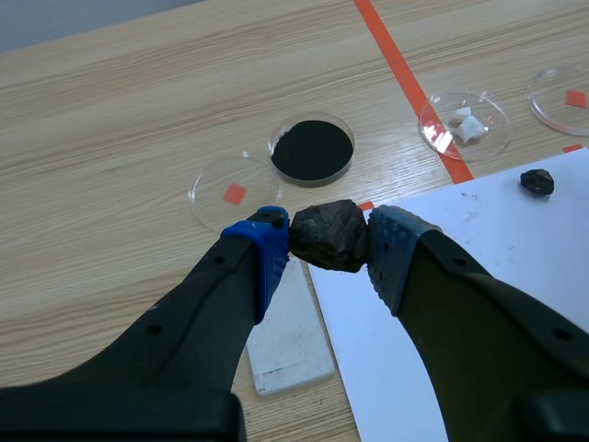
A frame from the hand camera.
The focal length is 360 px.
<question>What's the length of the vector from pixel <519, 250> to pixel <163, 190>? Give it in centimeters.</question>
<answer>about 34.7 cm</answer>
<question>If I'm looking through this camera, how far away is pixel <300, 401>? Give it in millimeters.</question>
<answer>about 278 mm</answer>
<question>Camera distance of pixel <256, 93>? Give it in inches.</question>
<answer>about 16.8 in</answer>
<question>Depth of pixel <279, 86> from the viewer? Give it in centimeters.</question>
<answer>about 43.0 cm</answer>
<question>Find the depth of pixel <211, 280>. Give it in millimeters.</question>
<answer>about 94 mm</answer>
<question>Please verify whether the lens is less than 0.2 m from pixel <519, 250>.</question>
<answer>no</answer>
